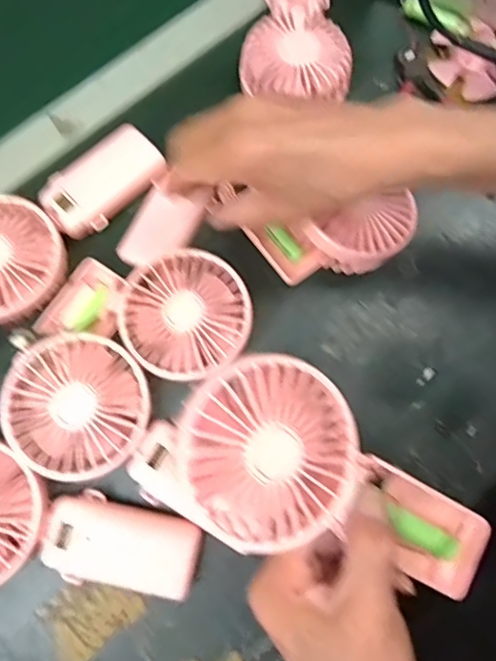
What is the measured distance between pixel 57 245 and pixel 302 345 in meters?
0.19

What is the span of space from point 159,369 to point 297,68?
0.25 m

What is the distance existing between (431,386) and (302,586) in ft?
0.59

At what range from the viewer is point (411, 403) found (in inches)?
15.27

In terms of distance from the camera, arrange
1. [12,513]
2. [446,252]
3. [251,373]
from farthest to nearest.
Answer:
[446,252] > [12,513] > [251,373]

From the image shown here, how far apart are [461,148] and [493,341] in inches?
7.57

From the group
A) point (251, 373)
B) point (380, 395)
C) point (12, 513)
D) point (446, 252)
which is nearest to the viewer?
point (251, 373)

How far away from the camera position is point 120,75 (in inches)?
17.06

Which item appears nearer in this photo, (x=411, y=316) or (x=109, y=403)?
(x=109, y=403)

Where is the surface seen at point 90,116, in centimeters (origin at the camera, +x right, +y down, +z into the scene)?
(-13.1, -17.9, 42.5)

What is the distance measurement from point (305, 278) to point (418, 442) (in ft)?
0.46

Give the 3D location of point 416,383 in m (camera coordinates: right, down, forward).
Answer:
(0.121, 0.037, 0.394)

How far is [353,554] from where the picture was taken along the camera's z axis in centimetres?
26.4

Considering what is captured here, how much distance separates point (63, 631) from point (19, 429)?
0.14 metres

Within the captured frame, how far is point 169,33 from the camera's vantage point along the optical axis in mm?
441

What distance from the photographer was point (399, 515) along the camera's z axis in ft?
0.99

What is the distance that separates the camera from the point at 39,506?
13.40 inches

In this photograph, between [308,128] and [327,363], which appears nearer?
[308,128]

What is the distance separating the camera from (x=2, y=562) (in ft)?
1.09

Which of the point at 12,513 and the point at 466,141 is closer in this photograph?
the point at 466,141

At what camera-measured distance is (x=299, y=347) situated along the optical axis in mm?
394

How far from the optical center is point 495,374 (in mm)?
407

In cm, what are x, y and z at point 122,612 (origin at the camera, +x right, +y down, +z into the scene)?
(-8.2, 18.1, 36.5)
